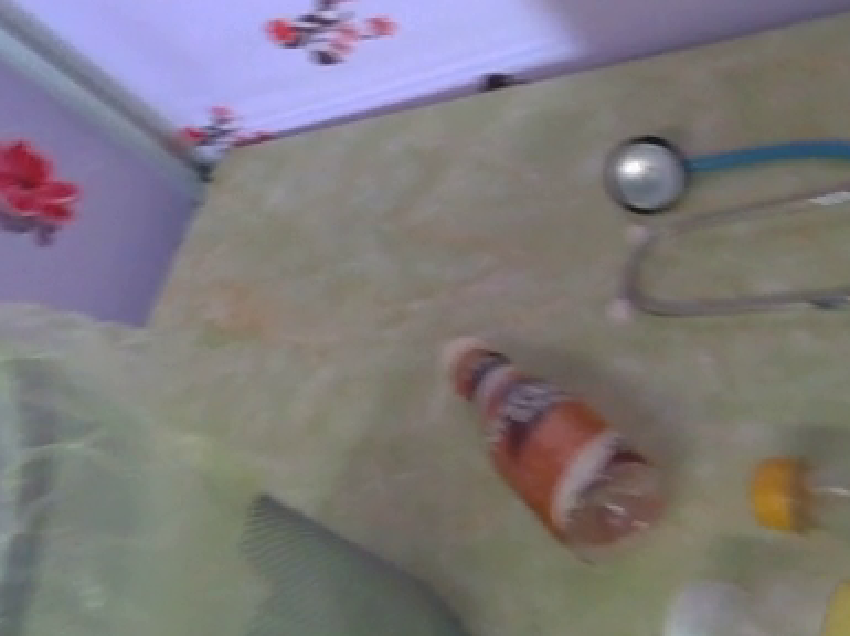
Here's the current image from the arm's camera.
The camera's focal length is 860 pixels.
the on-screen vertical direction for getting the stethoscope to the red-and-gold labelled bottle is down
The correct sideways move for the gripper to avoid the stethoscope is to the left.
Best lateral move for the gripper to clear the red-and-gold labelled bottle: left.
